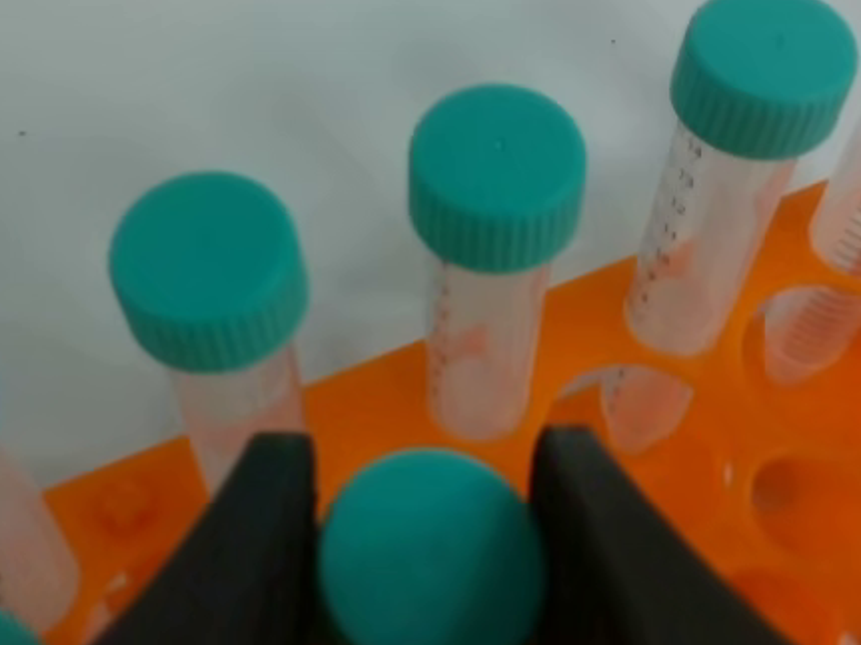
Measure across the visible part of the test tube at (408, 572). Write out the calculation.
True size ≈ 2.0 cm
Endpoints: (316, 572), (544, 572)
Apparent size = 544 - 316 = 228 px
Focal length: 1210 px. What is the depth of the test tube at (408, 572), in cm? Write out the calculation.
Distance = focal length × true size / apparent size = 1210 × 2.0 / 228 = 10.6 cm
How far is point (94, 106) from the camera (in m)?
0.30
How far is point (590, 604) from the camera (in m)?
0.10
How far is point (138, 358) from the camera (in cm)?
26.4
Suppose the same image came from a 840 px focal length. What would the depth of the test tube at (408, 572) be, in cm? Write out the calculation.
Distance = focal length × true size / apparent size = 840 × 2.0 / 228 = 7.4 cm
